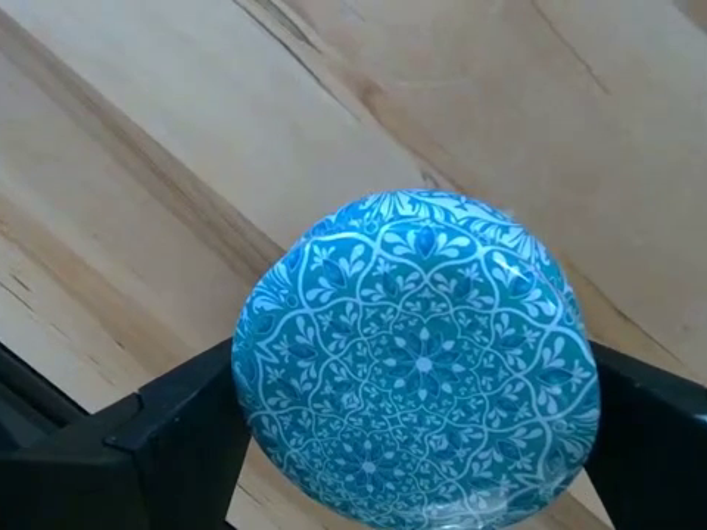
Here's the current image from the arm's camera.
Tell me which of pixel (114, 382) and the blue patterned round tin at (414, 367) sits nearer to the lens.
blue patterned round tin at (414, 367)

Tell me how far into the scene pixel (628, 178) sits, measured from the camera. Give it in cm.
9.0

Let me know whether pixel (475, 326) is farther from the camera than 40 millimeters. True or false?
true

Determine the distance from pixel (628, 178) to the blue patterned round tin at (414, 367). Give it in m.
0.057

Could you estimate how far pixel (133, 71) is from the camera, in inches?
4.0

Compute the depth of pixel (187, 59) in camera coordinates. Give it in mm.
98

